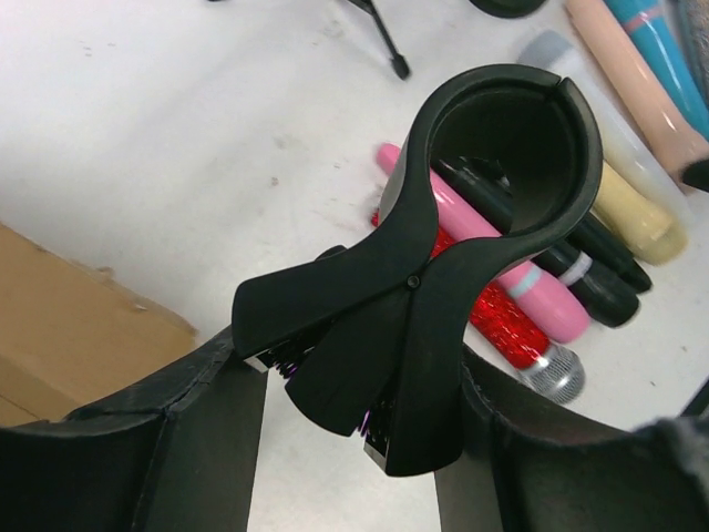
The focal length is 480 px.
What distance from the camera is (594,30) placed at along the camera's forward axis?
0.468m

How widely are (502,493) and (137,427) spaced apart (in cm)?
4.9

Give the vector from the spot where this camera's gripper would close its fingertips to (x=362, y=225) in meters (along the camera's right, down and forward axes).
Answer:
(0.009, -0.055, 0.280)

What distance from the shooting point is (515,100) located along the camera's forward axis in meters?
0.118

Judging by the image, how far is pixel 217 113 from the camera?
424 mm

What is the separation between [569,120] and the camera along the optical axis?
11.6 cm

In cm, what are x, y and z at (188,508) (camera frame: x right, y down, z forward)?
(-2.7, 3.9, 7.7)

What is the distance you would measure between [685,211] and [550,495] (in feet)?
1.642

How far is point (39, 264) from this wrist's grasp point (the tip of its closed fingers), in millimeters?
181

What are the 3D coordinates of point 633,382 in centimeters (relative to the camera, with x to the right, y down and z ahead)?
(26.5, 11.1, 44.5)

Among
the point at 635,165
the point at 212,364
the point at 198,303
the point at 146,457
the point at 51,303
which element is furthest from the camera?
the point at 635,165

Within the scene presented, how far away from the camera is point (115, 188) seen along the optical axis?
0.402 metres

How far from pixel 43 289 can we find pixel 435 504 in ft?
1.109

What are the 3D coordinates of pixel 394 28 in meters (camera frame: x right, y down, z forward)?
(0.039, -0.228, 0.461)

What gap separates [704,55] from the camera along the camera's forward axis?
0.477 m

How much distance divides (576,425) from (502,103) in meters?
0.082

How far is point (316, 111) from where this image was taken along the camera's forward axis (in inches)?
17.22

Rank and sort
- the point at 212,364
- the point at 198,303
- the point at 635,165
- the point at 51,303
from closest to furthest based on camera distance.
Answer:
the point at 212,364
the point at 51,303
the point at 198,303
the point at 635,165

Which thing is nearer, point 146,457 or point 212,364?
point 146,457

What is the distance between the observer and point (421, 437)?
10.0 centimetres

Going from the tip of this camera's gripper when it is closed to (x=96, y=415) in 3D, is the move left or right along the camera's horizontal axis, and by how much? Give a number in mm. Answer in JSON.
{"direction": "left", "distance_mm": 37}

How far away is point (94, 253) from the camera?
0.392 meters

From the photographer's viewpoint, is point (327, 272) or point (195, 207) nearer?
point (327, 272)

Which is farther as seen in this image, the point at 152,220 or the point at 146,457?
the point at 152,220

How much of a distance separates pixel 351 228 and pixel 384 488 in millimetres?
223

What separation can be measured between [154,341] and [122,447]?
203mm

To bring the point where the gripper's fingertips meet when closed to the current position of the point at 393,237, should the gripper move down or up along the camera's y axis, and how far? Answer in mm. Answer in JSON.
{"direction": "up", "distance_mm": 25}
